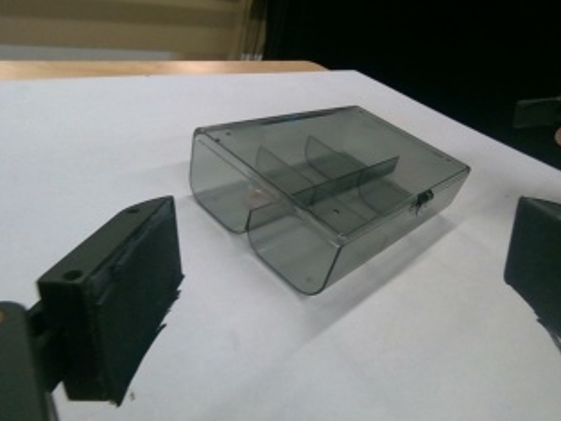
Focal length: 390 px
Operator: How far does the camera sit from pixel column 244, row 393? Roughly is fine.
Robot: The camera is 0.17 m from pixel column 244, row 393.
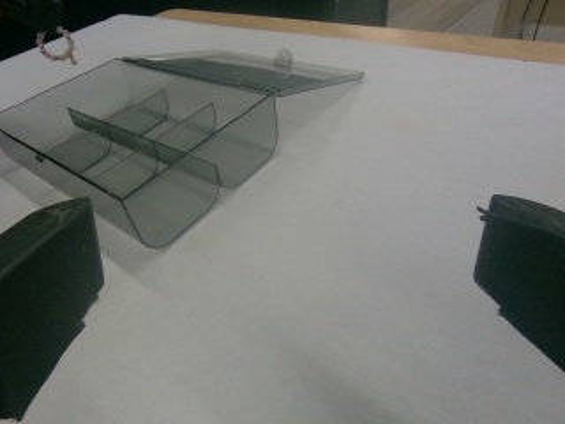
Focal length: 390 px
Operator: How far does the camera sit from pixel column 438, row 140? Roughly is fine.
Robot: The camera is 0.26 m from pixel column 438, row 140.
